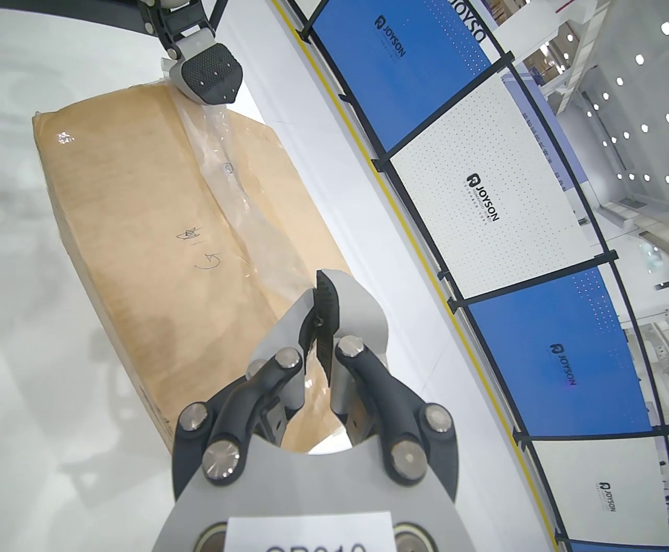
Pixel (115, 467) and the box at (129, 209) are 0.3 metres apart.
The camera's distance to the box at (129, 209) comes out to 0.2 metres.
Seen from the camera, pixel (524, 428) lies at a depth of 2.2 metres.
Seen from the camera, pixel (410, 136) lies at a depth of 1.7 metres.
